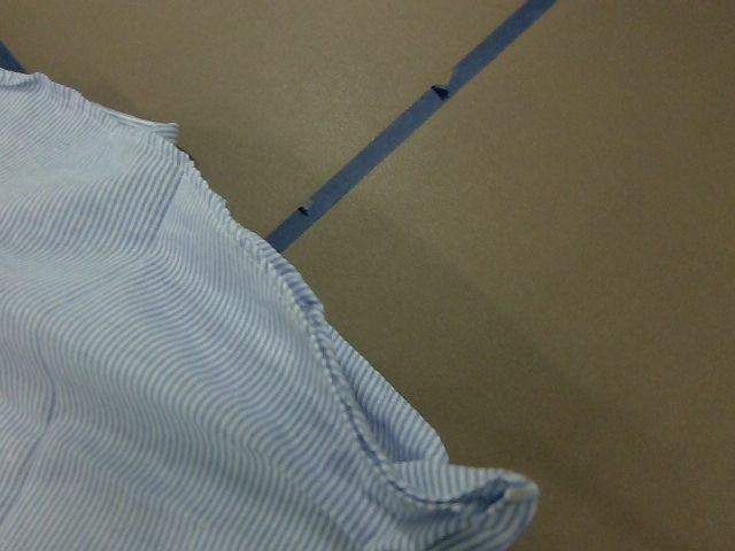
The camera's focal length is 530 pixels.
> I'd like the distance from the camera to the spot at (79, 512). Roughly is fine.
approx. 18 cm
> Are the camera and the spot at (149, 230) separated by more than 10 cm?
yes
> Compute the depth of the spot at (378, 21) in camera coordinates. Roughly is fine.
approx. 24 cm
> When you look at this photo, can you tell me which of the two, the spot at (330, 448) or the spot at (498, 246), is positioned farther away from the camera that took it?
the spot at (498, 246)
